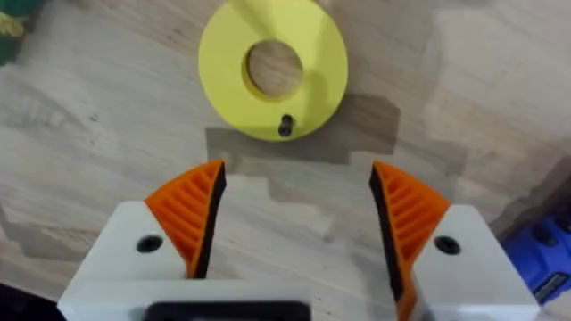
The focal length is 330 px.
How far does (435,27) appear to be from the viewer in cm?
19.1

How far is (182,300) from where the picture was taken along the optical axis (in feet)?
0.366

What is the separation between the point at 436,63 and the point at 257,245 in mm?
199

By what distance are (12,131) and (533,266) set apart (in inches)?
15.33

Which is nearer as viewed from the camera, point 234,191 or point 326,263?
point 234,191

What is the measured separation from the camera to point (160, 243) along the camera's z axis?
150 millimetres

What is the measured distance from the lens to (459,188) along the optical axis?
0.791ft

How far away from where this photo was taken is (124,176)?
26.1 centimetres

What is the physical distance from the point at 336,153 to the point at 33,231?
287mm

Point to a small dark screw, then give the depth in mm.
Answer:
(285, 127), 199 mm

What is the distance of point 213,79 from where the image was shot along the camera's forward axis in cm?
20.2

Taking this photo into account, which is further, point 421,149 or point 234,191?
point 234,191

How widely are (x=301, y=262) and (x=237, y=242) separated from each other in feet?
0.194

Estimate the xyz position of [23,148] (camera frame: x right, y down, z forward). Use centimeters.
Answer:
(-20.9, -0.6, 25.7)

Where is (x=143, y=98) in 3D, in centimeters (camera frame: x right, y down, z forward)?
(-10.2, -4.0, 22.8)

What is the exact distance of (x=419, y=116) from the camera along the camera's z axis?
217 millimetres

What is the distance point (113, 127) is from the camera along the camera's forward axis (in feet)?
0.791
